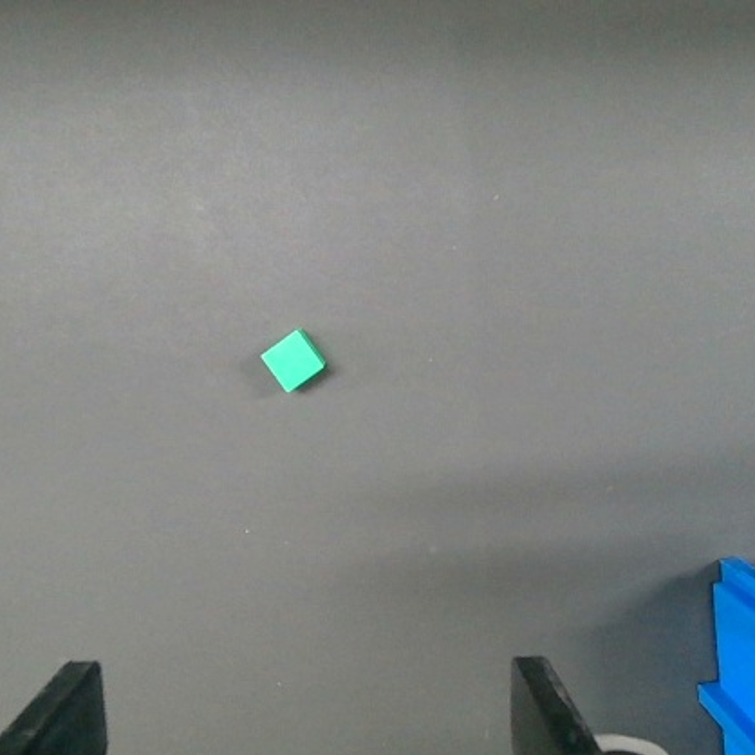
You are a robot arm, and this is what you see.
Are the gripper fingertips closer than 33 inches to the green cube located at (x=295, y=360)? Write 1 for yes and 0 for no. 1
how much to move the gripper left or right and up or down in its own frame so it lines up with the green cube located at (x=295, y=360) left 1.4 inches / up 3.6 inches
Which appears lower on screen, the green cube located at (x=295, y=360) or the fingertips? the fingertips
